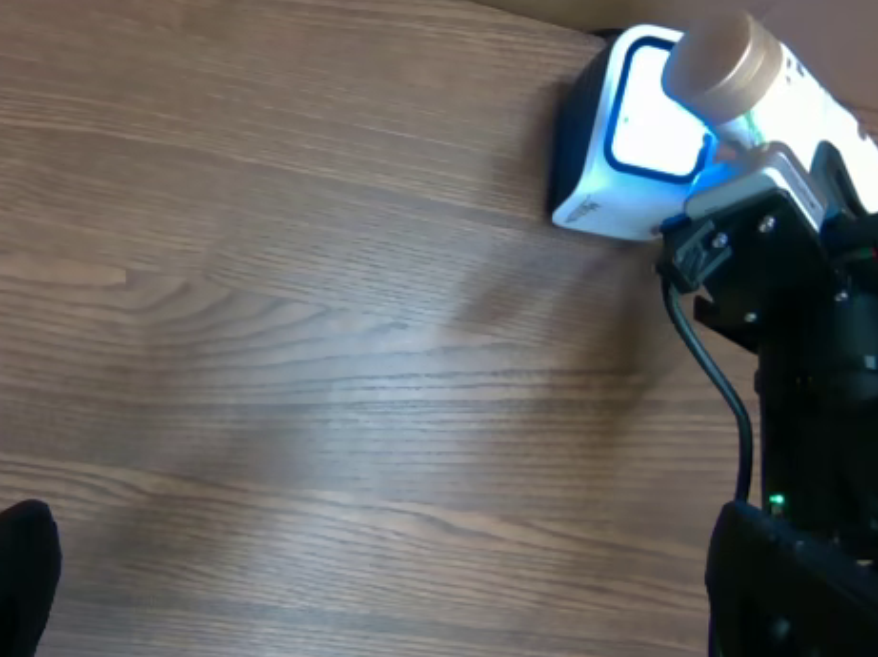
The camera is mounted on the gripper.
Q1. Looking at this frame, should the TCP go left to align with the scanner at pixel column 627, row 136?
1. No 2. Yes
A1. 1

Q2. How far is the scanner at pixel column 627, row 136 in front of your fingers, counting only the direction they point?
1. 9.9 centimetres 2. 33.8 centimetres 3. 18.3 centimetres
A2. 2

